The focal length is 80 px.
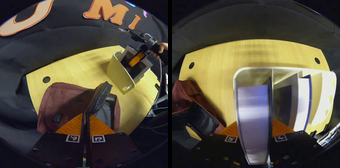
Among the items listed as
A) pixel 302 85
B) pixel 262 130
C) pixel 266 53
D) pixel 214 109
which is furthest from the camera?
pixel 266 53

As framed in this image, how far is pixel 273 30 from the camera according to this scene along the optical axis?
0.264 m

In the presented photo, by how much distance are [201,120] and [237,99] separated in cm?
36.7

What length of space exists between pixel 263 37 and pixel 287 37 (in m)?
0.148

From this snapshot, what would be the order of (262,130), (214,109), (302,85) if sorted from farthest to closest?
(214,109) > (302,85) > (262,130)

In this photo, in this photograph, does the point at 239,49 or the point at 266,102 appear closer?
the point at 266,102

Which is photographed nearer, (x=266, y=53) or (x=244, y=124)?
(x=244, y=124)

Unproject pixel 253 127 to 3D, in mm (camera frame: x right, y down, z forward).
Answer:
(-3, 61, 80)

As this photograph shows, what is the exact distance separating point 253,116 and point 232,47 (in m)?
0.417

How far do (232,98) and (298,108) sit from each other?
0.284 m

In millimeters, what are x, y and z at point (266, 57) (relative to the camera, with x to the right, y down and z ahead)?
(54, -156, 368)

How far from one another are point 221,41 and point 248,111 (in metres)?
0.467

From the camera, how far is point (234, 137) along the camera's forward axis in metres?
0.064

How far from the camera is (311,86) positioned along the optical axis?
10.4cm

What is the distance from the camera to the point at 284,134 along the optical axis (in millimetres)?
67

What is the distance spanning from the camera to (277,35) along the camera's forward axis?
0.321 m

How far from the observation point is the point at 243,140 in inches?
2.82

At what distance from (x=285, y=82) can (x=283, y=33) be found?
1.102ft

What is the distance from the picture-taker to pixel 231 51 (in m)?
0.363

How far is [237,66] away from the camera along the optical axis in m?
0.349

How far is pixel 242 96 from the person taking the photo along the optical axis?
9.3 cm

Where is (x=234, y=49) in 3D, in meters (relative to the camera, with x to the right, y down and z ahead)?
(-0.121, -0.221, 0.365)

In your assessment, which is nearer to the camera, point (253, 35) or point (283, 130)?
point (283, 130)
